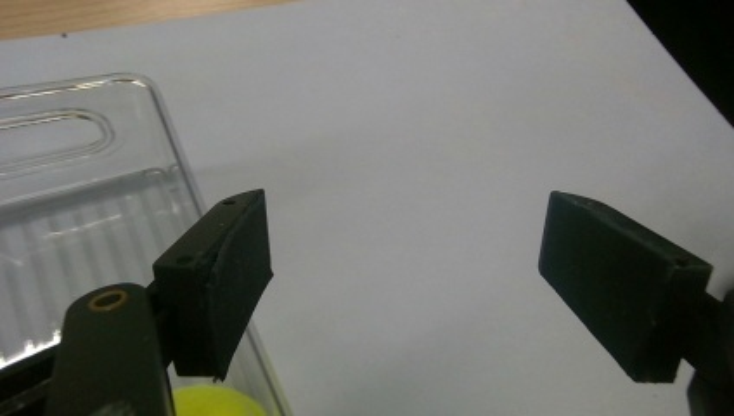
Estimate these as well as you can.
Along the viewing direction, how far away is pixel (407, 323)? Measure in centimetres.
22.6 cm
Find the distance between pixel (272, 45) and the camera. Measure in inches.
10.7 in
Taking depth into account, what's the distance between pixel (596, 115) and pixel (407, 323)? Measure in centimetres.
29.5 cm
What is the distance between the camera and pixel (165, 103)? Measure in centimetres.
23.2 cm
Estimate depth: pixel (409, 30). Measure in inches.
12.8 in
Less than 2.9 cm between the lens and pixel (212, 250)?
no
